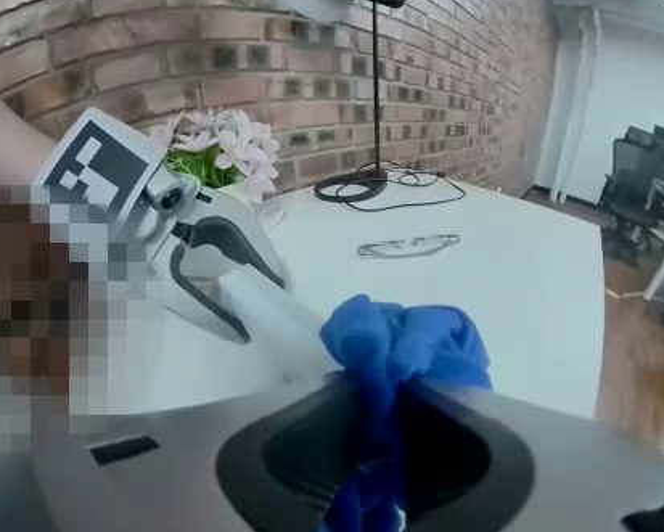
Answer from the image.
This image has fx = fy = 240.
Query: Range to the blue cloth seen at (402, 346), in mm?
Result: The estimated depth of the blue cloth seen at (402, 346) from the camera is 96 mm.
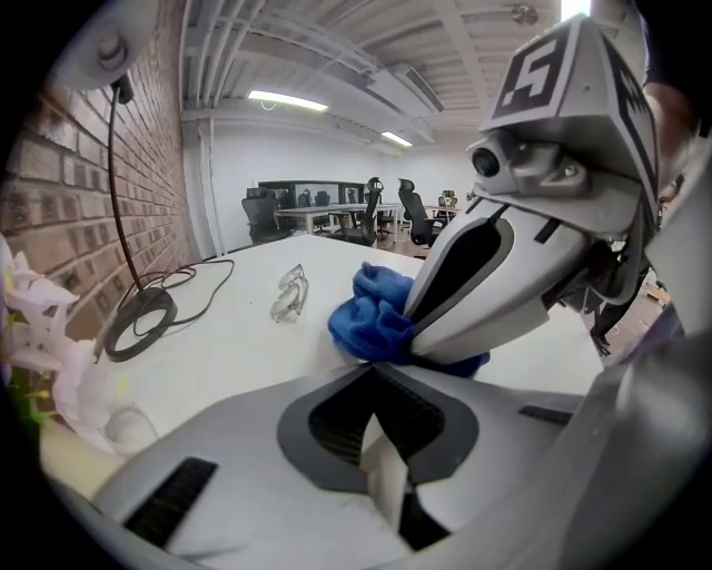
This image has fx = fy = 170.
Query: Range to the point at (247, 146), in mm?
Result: The estimated depth of the point at (247, 146) from the camera is 2215 mm.
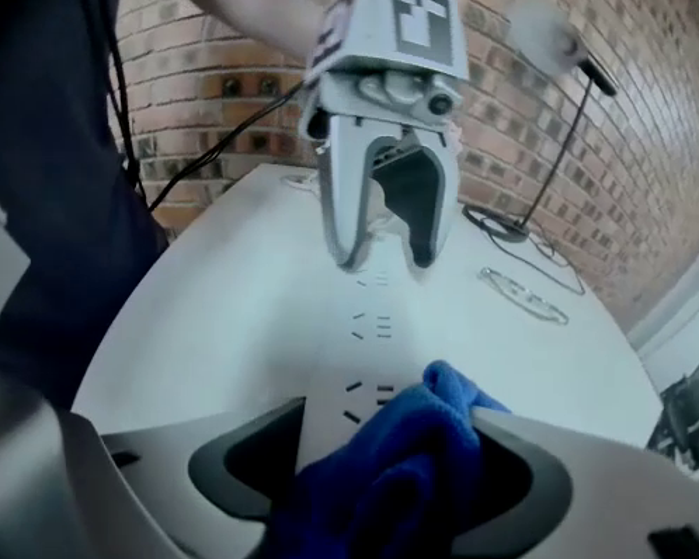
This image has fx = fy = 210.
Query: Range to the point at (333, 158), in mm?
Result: The estimated depth of the point at (333, 158) from the camera is 115 mm.
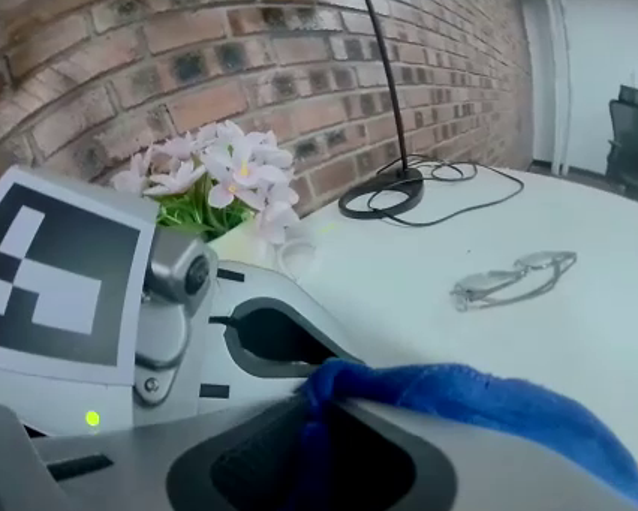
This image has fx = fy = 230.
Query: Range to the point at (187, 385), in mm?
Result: The estimated depth of the point at (187, 385) from the camera is 76 mm.
